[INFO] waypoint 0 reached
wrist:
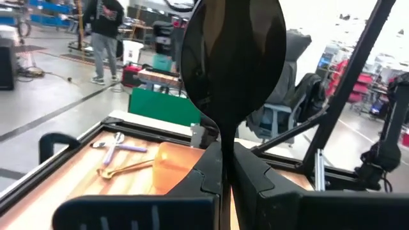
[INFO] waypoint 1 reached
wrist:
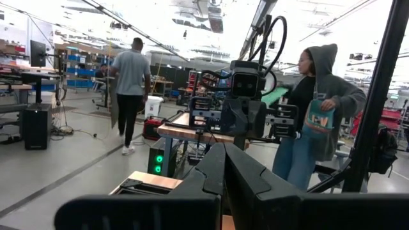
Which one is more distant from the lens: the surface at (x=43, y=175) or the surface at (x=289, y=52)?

The surface at (x=289, y=52).

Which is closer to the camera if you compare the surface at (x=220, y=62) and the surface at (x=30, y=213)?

The surface at (x=30, y=213).

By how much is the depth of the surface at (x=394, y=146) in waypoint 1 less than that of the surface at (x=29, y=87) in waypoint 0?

105 cm.

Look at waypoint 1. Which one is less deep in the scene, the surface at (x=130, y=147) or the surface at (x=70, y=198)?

The surface at (x=70, y=198).

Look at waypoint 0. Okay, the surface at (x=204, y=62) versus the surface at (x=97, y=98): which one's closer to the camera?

The surface at (x=204, y=62).

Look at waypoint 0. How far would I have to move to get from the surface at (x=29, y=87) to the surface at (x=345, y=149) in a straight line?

499 cm.

